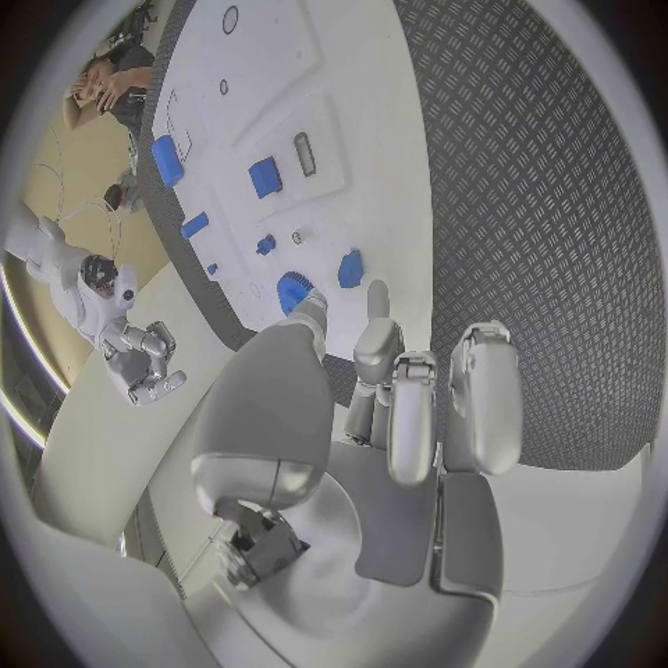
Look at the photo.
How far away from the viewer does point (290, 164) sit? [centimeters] 11.5
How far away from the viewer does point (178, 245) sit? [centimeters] 36.1
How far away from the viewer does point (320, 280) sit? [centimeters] 18.5
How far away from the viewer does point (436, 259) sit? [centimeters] 11.9
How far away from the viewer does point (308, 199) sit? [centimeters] 13.0
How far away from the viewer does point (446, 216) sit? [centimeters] 9.9
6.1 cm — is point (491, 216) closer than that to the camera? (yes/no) No
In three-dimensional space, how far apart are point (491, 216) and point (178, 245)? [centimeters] 58.7
